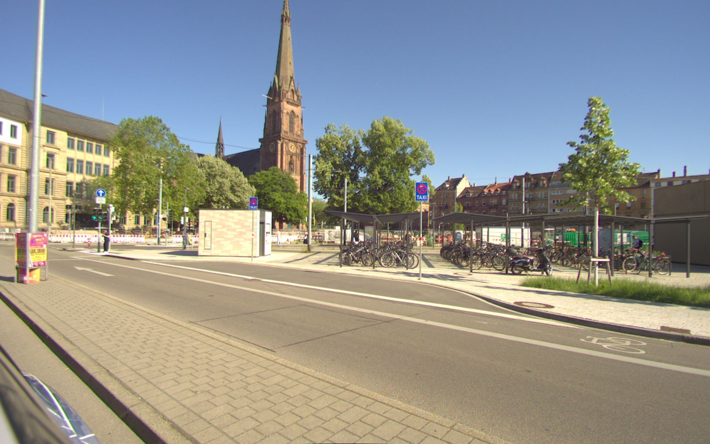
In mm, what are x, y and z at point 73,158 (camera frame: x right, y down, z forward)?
(-52071, -11411, 69467)

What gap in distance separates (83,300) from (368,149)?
61.0 meters

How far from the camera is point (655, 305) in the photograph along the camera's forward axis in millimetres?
8257

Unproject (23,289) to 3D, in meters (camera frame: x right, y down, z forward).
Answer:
(-7.45, 1.52, 8.42)

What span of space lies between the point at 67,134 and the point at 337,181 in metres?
51.2

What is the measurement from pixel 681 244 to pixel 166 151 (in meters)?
66.0

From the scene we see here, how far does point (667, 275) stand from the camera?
15.9m

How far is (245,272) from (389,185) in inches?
2015

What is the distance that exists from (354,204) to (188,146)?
106ft

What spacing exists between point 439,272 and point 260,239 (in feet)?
39.9

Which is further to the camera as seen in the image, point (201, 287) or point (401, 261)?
point (401, 261)

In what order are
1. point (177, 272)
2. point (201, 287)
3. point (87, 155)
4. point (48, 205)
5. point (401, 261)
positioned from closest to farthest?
point (201, 287) < point (177, 272) < point (401, 261) < point (48, 205) < point (87, 155)

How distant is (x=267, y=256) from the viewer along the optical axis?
2404 centimetres

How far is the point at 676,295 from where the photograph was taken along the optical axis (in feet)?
30.6

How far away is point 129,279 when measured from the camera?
11.5 m

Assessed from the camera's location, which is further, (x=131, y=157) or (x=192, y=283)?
(x=131, y=157)

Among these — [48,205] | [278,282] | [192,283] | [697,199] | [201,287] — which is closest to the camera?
[201,287]

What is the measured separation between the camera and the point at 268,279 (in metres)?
12.6

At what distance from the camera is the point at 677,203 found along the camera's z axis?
72.6 ft

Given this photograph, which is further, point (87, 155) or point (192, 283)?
point (87, 155)

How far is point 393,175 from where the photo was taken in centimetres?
5870

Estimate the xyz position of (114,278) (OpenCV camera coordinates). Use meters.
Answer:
(-7.50, 1.79, 11.76)

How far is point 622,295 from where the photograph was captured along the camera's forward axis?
979cm
